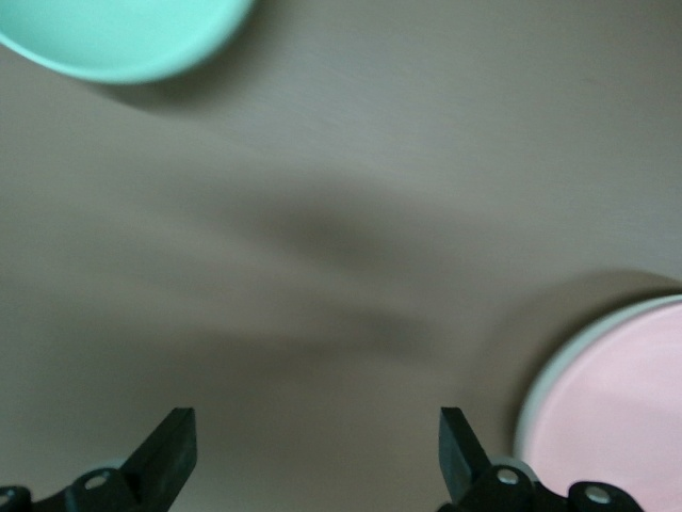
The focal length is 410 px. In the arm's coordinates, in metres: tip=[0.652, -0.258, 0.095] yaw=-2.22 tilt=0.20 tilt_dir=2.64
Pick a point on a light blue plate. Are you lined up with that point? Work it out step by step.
Light blue plate: pixel (110, 42)
Going straight down, the gripper lands at: (322, 315)
Offset right in the image ≈ -0.099 m
Offset up in the image ≈ 0.153 m
Image right, in the arm's axes = (cos(yaw), sin(yaw)) = (cos(-2.22), sin(-2.22)) = (-0.605, -0.797)
Image up, in the arm's axes = (-sin(yaw), cos(yaw)) = (0.797, -0.605)
Move = offset right × image right + offset up × image up = -0.099 × (-0.605, -0.797) + 0.153 × (0.797, -0.605) = (0.182, -0.014) m
Target = tip + move = (0.652, -0.258) + (0.182, -0.014) = (0.834, -0.272) m
Distance to move = √(0.182² + (-0.014)²) = 0.183 m
Lined up (within 0.02 m)? 0.183 ≥ 0.02, so no
